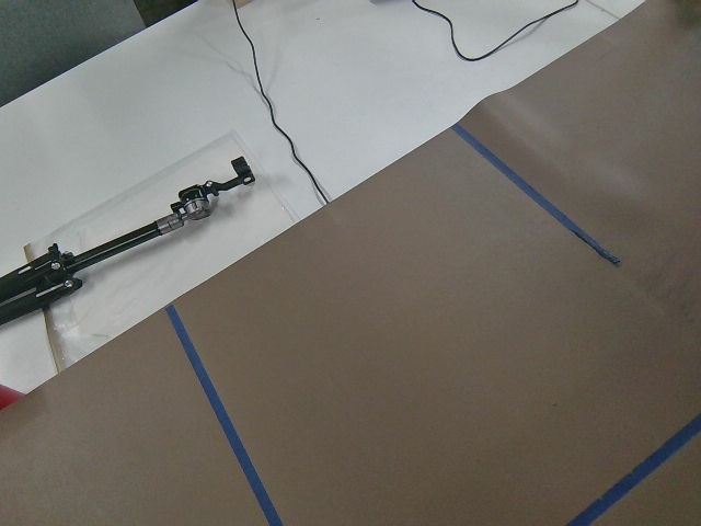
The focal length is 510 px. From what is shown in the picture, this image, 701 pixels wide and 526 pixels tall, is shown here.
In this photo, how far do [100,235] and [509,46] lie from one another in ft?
2.355

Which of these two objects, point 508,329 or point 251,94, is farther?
point 251,94

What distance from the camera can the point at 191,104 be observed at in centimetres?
88.5

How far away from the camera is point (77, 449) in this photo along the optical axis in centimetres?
49.2

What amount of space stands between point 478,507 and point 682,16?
0.670 metres

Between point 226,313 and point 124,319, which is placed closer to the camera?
point 226,313

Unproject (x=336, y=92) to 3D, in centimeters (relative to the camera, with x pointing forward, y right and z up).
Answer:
(84.8, -2.4, 28.9)

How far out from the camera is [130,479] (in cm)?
46.9

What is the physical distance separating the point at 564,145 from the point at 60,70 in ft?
3.163

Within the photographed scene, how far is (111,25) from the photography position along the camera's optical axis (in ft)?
3.278

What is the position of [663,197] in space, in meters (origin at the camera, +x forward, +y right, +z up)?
(0.533, 0.328, 0.072)

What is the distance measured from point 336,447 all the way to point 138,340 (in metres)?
0.246

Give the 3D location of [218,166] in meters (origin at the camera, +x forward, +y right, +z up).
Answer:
(0.800, -0.208, 0.157)

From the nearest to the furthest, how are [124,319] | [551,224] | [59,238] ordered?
1. [551,224]
2. [124,319]
3. [59,238]

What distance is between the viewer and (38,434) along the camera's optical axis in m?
0.507

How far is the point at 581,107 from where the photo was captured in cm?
61.3

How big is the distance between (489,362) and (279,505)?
0.225m

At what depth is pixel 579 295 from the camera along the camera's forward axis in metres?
0.493

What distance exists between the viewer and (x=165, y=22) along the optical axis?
3.359ft

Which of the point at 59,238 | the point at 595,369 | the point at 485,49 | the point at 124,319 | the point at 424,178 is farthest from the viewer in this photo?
the point at 485,49

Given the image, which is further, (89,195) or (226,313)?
(89,195)

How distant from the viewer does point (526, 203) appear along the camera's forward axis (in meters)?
0.555

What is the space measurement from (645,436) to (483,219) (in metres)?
0.254
